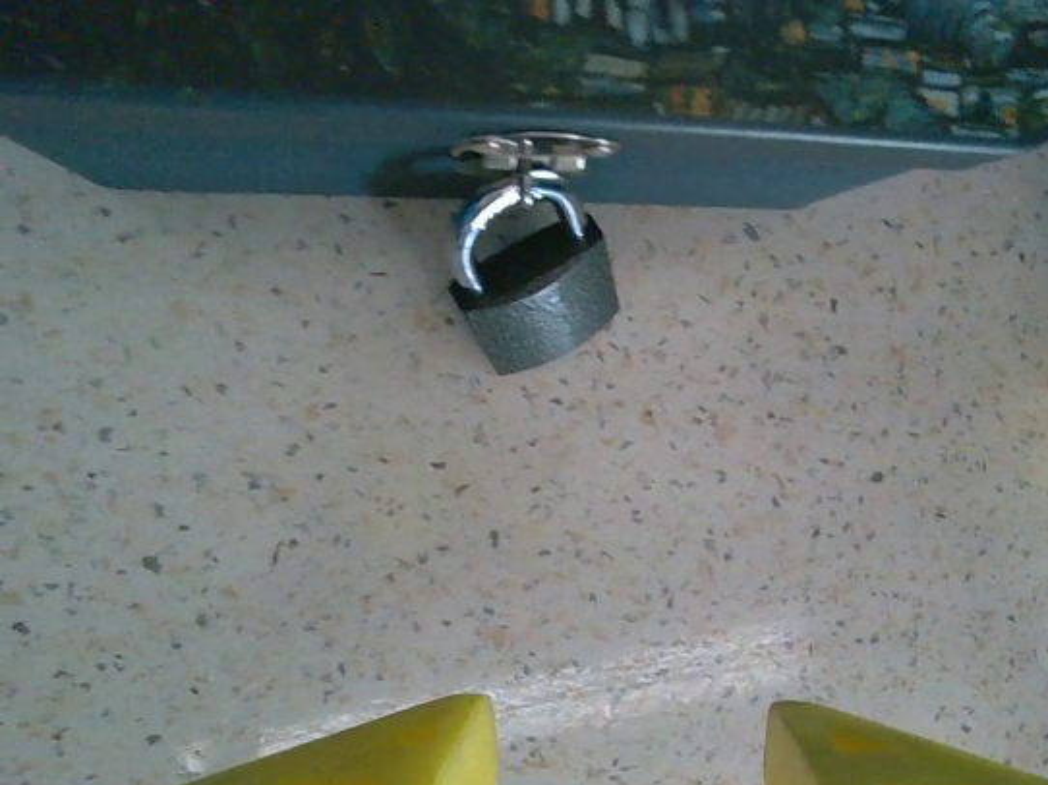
The padlock is approximately 30 mm in width.
Relative to the camera, the padlock sits at a depth of 147 mm.
